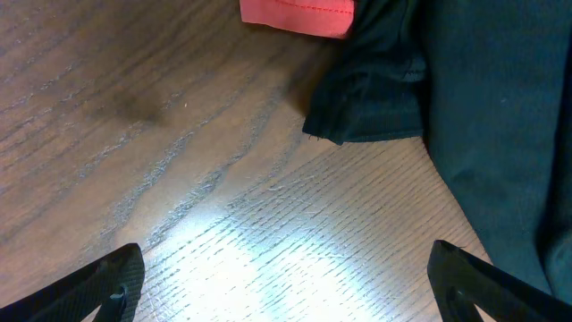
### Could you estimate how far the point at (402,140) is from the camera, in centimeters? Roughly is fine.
Its depth is about 18 cm.

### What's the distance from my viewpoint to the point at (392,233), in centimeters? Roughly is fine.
19 cm or so.

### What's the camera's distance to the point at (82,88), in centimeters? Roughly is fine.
I'd estimate 14 cm.

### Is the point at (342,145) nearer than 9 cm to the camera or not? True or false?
false

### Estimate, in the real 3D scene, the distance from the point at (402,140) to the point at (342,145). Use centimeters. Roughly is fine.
My estimate is 4 cm.

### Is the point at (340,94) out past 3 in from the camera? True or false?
true

